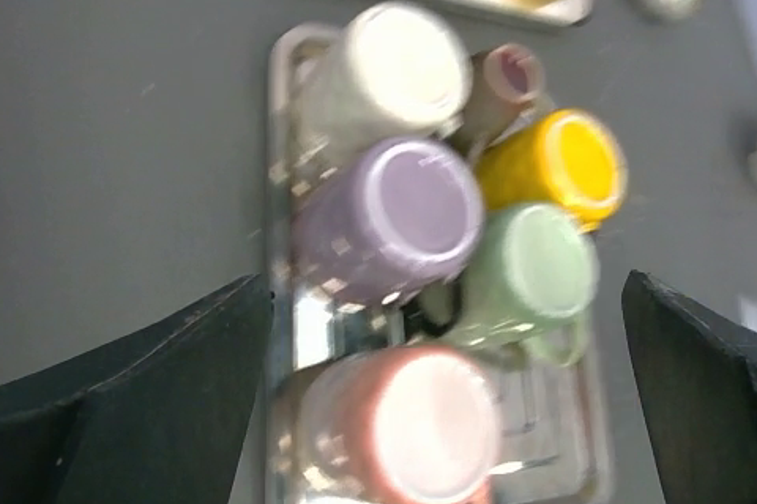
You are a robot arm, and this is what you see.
<question>Measuring x from the photo's centre, increasing to the left, is the yellow mug at x=563, y=161's horizontal error positive or negative?</question>
<answer>negative</answer>
<question>If I pad the canvas so the yellow mug at x=563, y=161 ends up centred, which side needs no padding, left or right?</question>
<answer>left</answer>
<question>Would the silver tray at x=552, y=484 sit on the right once the photo is rotated through 180 degrees?</question>
<answer>no</answer>
<question>Suppose you tipped the photo onto its side so its top edge faced right. Which of the pink mug at x=398, y=430 or the yellow mug at x=563, y=161 would sit nearer the left edge?</question>
<answer>the pink mug</answer>
